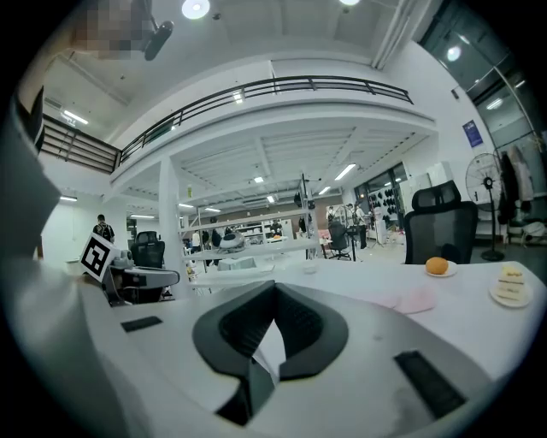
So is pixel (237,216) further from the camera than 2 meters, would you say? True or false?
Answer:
true
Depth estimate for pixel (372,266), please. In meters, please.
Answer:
0.552 meters
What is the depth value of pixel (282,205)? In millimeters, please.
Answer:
5003 millimeters
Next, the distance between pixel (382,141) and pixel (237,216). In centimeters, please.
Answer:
522.4 centimeters
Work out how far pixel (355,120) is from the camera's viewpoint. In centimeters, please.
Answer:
153.5 centimeters
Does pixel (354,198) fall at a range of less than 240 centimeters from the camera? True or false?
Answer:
false
